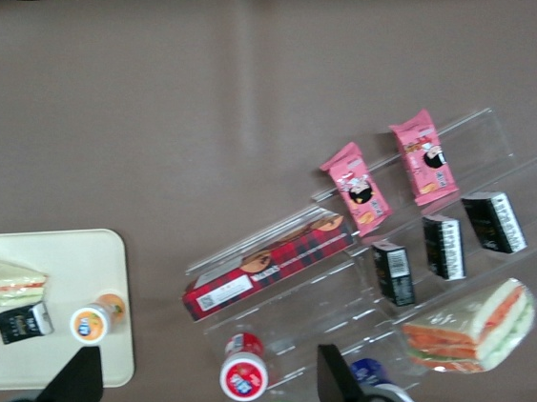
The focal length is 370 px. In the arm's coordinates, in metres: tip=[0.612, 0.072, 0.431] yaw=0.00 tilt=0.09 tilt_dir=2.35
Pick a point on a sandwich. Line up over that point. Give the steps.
Sandwich: pixel (472, 333)
Spot straight below the gripper: (248, 237)
Gap right in the image ≈ 0.215 m
Gap up in the image ≈ -0.067 m
Image right, in the arm's axes = (cos(yaw), sin(yaw)) = (cos(0.00), sin(0.00)) = (1.000, 0.000)
Image up, in the arm's axes = (-sin(yaw), cos(yaw)) = (0.000, 1.000)
Move = gap right * image right + gap up * image up = 0.215 * (1.000, 0.000) + (-0.067) * (0.000, 1.000) = (0.215, -0.067) m
New position = tip + move = (0.612, 0.072) + (0.215, -0.067) = (0.827, 0.005) m
Length of the move = sqrt(0.215^2 + (-0.067)^2) = 0.225 m
Lined up to begin with (within 0.02 m)? 0.225 >= 0.02, so no
